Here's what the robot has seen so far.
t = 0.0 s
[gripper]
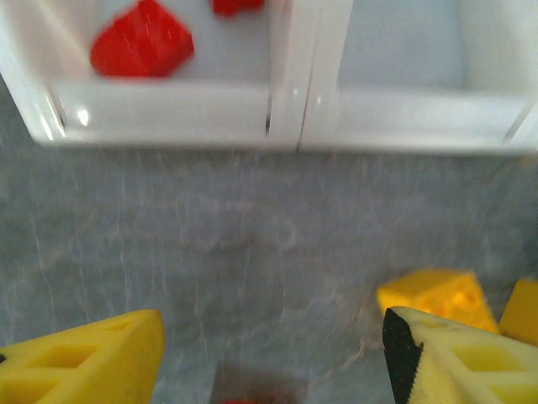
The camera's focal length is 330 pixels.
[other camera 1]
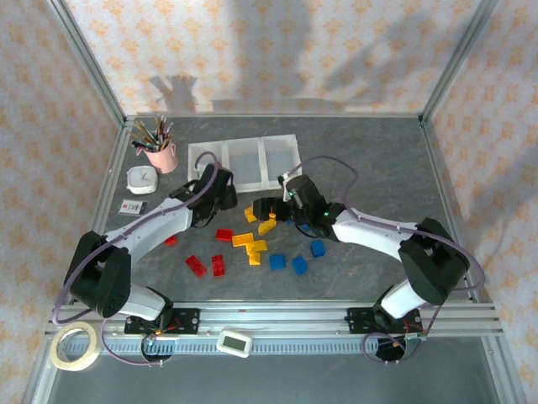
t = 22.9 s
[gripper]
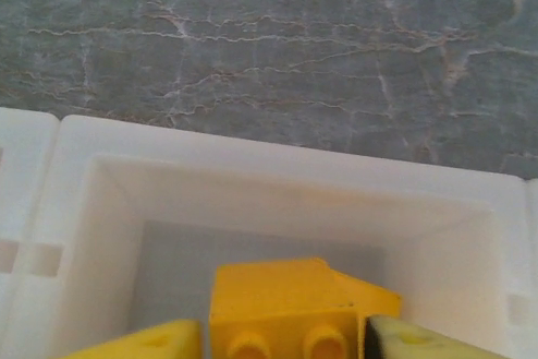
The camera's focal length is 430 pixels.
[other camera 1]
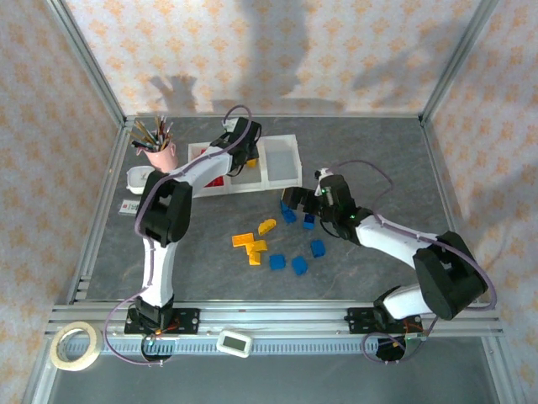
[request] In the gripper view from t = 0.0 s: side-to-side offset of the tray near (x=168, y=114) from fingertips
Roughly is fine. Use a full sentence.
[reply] For the fingers to line up with the tray near (x=168, y=114), the hand should shift 2 inches to the left.
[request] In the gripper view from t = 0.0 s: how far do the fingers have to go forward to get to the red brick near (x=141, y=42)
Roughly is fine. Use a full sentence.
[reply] The fingertips would come level with the red brick near (x=141, y=42) after a forward move of 4 inches.
